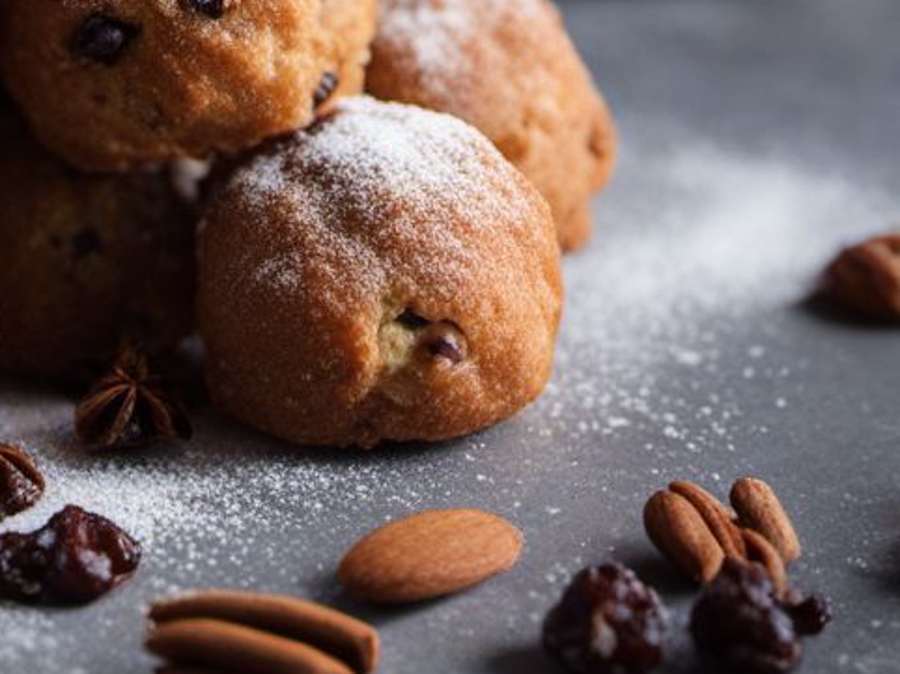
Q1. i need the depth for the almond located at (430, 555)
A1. 22.7in

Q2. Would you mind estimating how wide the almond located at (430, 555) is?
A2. 0.4in

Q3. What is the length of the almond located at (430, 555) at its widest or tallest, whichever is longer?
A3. 0.9in

